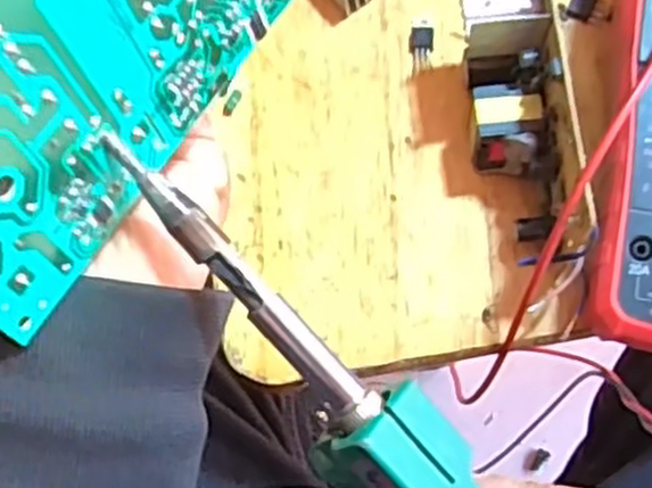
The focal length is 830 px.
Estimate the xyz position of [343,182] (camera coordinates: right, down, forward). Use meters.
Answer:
(0.008, -0.026, 0.365)

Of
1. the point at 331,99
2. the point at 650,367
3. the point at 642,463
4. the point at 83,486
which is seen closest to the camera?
the point at 83,486

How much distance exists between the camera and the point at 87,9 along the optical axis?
0.688 ft

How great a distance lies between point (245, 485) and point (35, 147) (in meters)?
0.25

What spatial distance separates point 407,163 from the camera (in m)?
0.36

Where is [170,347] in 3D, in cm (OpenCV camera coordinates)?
(-4.3, 2.9, 23.8)

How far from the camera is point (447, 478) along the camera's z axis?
230mm

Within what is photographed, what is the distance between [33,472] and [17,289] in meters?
0.05

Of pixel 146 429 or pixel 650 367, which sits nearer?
pixel 146 429

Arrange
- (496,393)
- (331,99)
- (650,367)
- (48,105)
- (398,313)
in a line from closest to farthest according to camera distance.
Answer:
1. (48,105)
2. (398,313)
3. (331,99)
4. (650,367)
5. (496,393)

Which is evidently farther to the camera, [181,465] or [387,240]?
[387,240]

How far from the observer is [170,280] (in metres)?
0.25

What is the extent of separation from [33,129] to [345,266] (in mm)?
167

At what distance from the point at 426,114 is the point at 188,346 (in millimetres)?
174

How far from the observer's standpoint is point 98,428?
230 millimetres

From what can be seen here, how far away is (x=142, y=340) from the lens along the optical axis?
23.5cm

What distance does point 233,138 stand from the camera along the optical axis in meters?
0.38

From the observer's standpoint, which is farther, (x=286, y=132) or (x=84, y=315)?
(x=286, y=132)

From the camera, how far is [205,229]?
0.743 feet

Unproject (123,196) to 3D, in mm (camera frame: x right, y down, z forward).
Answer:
(-54, -12, 239)

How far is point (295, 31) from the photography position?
391 mm

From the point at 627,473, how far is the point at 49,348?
0.35 m

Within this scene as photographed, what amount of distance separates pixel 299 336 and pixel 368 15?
0.664 ft
